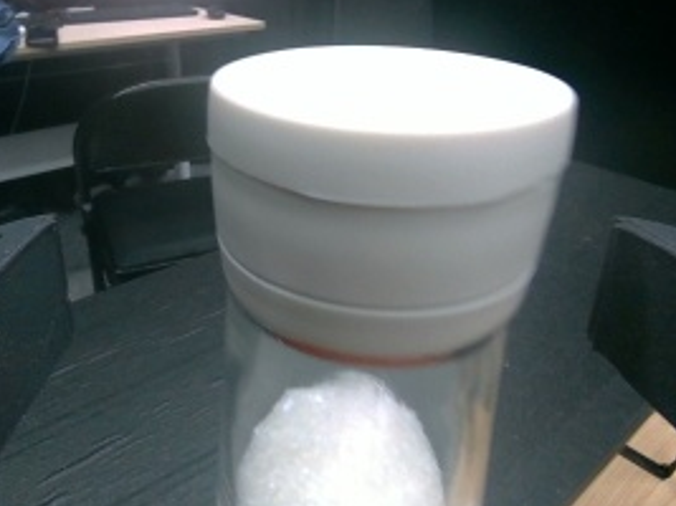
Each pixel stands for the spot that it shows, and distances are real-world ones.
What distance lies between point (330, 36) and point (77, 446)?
4.512 ft

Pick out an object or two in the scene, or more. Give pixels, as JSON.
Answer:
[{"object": "jar", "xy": [381, 297]}]

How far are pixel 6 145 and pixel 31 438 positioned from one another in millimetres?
1933

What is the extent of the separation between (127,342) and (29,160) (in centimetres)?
177.2

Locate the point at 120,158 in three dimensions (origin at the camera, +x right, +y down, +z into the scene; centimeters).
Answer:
(-38.4, -16.7, 92.7)

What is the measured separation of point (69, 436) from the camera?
6.91 inches

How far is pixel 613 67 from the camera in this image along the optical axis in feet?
3.31

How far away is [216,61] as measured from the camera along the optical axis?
2030mm

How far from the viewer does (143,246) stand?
1053mm

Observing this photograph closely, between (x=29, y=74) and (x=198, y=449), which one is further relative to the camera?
(x=29, y=74)

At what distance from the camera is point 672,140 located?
0.95 meters

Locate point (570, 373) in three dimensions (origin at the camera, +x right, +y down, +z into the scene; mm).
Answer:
(88, 46, 222)

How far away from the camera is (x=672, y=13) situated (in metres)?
0.91

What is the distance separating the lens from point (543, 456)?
18.7 centimetres

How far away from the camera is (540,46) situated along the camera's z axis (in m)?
1.13

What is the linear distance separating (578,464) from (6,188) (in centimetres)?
227.7

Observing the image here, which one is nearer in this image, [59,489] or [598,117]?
[59,489]

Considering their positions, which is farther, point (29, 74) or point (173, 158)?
point (29, 74)
